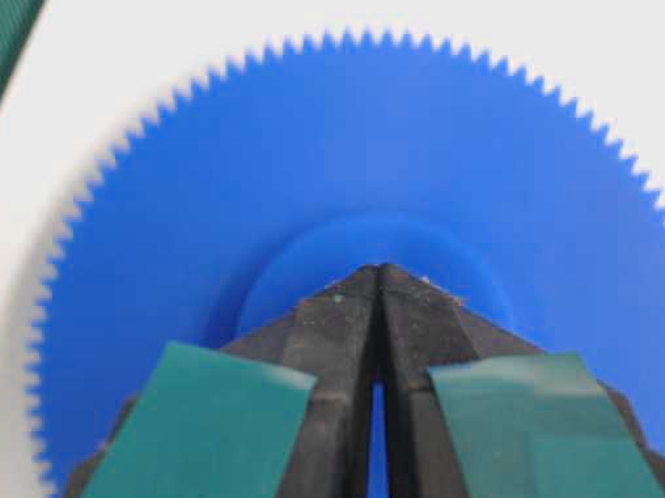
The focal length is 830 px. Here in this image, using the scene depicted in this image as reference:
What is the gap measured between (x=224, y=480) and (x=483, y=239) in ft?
0.47

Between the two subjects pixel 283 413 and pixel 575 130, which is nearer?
pixel 283 413

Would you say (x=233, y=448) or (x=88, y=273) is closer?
(x=233, y=448)

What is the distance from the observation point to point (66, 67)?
0.780 feet

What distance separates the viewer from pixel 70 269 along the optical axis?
0.20 m

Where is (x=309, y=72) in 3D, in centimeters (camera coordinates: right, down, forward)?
(-0.6, -4.5, 21.3)

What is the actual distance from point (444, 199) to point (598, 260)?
40mm

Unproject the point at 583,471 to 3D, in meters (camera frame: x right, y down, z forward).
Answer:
(0.022, 0.019, 0.071)

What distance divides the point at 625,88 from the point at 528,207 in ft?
0.20

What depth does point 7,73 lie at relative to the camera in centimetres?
24.0

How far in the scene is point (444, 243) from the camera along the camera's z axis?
0.666 ft

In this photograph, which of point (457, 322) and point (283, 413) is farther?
point (457, 322)

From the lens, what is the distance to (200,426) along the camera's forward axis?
3.08 inches

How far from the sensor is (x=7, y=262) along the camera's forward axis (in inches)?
8.90

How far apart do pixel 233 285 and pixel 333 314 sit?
88mm

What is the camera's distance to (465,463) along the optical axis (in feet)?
0.24

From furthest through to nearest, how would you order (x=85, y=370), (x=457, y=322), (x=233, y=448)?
(x=85, y=370), (x=457, y=322), (x=233, y=448)

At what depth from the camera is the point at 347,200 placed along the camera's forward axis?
0.679 feet

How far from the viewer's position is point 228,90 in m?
0.21

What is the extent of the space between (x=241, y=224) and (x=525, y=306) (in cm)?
7.2

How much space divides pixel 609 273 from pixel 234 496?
0.15 m

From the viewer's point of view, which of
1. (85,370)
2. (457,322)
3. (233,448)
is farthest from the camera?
(85,370)

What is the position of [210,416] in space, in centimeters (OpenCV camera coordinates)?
(-1.2, 1.6, 8.0)
